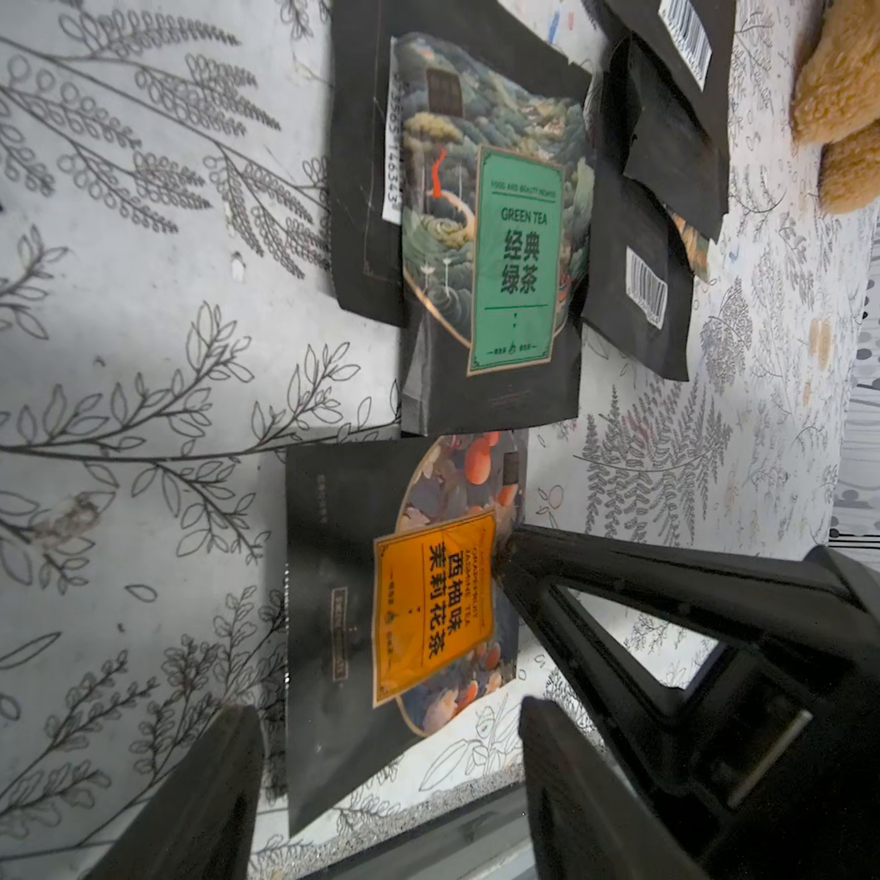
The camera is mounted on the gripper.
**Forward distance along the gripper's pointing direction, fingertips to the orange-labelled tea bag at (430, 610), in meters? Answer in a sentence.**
Only counting the approach direction, the orange-labelled tea bag at (430, 610) is forward of the fingertip plane by 0.037 m.

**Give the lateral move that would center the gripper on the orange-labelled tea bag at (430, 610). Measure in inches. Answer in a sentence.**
In the left-right direction, the orange-labelled tea bag at (430, 610) is displaced from the claw by 0.5 in right.

